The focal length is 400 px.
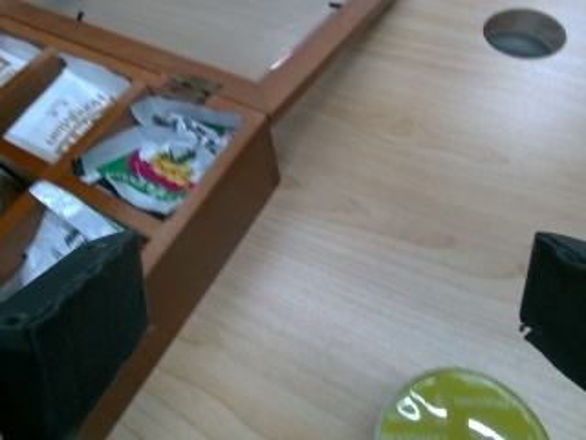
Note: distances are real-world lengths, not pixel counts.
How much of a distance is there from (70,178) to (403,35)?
0.219m

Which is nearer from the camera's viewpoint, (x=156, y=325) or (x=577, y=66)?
(x=156, y=325)

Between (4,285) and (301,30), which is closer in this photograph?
(4,285)

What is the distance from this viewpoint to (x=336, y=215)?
8.02 inches

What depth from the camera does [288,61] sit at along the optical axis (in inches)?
7.85

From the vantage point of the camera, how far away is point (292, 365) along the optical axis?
171mm

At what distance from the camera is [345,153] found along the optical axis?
221 mm

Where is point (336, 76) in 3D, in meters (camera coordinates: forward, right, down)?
(0.251, 0.027, -0.091)

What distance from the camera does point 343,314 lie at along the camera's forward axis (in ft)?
0.589

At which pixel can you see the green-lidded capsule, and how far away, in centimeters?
(462, 407), 12.3 centimeters

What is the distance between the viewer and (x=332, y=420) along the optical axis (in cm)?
16.0

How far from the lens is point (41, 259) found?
163mm

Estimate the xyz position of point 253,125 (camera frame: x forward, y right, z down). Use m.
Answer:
(0.169, -0.017, -0.040)

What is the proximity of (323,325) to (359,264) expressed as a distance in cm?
3.4

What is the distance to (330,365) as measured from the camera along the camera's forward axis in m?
0.170

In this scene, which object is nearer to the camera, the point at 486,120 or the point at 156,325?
the point at 156,325

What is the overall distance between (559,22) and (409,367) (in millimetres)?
244

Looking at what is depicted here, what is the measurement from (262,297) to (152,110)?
10.2 cm

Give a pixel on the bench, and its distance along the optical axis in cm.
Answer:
(423, 200), 20.2 cm
